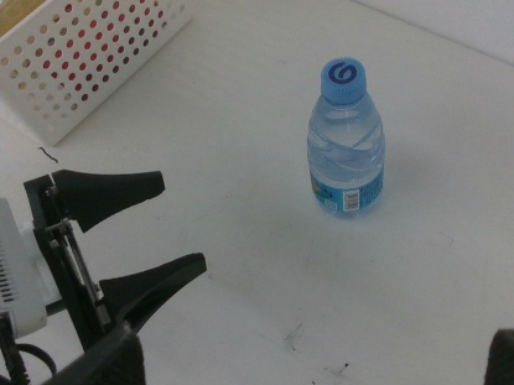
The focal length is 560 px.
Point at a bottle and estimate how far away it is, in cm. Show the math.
Pixel: (346, 124)
Opposite edges: (307, 138), (383, 138)
Apparent size = 383 − 307 = 76 px
Real size ≈ 6.0 cm
Distance = focal length × real size / apparent size = 560 × 6.0 / 76 = 44.2 cm
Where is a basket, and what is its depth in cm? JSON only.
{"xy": [53, 66], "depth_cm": 54.3}
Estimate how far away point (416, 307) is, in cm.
47.9
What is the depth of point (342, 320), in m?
0.48
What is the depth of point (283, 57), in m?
0.64
